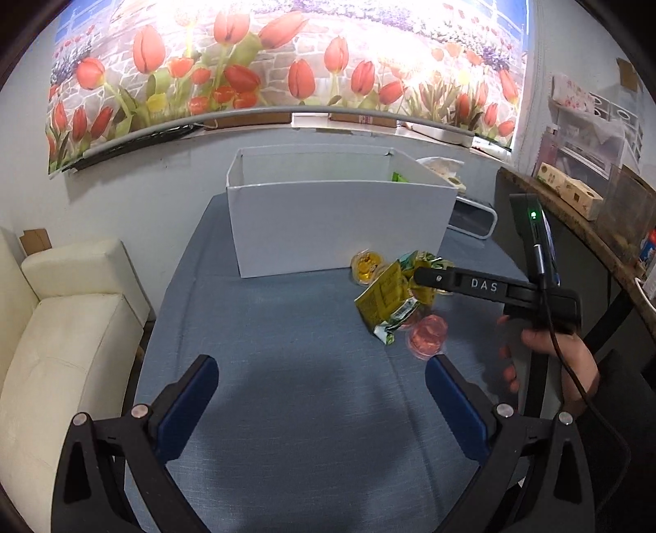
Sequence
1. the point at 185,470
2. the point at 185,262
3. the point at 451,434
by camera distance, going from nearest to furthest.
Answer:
the point at 185,470 < the point at 451,434 < the point at 185,262

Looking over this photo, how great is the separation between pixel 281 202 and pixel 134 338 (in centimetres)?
78.3

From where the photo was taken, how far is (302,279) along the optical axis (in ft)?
1.03

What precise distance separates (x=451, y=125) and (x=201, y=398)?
0.82m

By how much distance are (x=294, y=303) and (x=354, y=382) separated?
0.370 feet

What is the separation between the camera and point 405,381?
0.710 feet

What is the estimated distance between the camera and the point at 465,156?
0.60 metres

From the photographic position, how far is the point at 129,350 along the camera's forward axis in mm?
623

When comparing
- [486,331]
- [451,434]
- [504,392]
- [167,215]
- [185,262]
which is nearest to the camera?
[451,434]

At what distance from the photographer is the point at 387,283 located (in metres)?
0.25

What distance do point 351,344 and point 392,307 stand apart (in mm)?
56

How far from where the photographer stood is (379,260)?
0.30 m

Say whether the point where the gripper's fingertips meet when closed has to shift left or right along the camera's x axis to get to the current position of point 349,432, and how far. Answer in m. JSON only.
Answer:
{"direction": "right", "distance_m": 0.021}

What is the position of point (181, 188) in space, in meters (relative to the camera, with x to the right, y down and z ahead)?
(-0.378, -0.251, 0.559)

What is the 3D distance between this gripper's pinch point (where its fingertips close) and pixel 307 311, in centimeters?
14.5

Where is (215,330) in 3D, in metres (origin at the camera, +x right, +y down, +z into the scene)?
(-0.114, 0.050, 0.245)

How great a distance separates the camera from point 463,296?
1.013 feet

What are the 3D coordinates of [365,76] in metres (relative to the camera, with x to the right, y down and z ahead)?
(0.097, -0.487, 0.440)

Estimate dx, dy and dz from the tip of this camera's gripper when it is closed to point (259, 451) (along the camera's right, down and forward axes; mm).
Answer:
(-51, 98, 31)

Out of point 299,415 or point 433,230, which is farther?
point 433,230

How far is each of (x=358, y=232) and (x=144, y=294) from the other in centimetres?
85.7

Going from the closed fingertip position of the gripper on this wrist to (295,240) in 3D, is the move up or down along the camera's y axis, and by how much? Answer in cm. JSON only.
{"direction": "up", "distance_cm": 8.4}

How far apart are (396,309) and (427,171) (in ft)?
0.81

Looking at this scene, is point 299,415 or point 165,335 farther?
point 165,335

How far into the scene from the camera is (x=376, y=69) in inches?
16.86

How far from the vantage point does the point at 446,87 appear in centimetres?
47.4
